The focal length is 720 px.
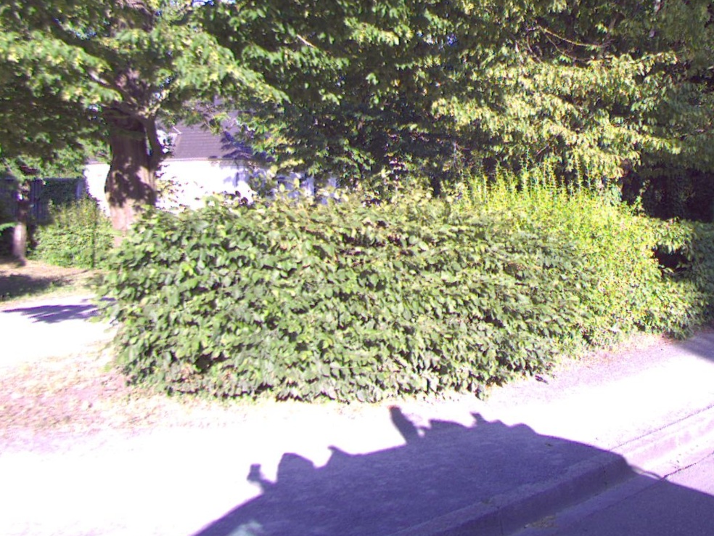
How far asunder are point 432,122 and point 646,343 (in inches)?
138

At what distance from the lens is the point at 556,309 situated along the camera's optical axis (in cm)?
586

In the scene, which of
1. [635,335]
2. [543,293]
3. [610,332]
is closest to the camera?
[543,293]

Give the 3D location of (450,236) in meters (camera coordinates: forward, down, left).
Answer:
(5.75, -0.24, -0.75)

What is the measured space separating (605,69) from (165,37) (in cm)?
604

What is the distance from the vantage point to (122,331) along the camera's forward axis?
5.32m

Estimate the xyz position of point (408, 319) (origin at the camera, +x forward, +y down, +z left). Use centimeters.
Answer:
(543, 37, -40)

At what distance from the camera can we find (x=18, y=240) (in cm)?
1925

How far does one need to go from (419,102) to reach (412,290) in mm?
2396

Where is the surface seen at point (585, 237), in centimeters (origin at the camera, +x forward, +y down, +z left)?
(711, -29, -231)

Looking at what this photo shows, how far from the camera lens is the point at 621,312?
7.83 meters

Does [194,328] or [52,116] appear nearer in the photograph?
[194,328]

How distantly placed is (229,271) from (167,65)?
155cm

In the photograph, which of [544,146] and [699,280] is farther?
[544,146]

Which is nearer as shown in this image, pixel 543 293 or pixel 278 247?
pixel 278 247

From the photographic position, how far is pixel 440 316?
5.83 m

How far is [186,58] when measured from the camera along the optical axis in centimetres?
403

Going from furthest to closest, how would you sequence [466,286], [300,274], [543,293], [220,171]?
[220,171] → [543,293] → [466,286] → [300,274]

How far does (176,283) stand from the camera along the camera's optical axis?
506cm

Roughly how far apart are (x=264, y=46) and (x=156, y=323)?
6.70ft

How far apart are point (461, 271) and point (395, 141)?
42.1 ft

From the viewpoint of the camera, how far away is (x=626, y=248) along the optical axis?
7731mm

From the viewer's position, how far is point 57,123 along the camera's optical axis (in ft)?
18.5
